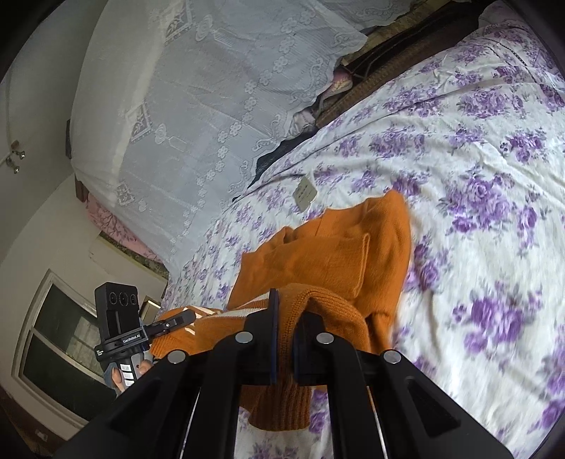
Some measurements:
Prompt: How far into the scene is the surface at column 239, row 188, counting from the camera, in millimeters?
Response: 851 mm

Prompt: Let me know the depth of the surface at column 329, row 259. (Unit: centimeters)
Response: 23.0 cm

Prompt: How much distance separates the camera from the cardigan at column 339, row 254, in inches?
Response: 8.8 in

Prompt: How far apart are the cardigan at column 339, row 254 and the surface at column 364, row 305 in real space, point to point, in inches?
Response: 2.9 in

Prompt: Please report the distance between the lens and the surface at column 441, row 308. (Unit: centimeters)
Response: 11.8 cm

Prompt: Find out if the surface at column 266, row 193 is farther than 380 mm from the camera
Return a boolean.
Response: true

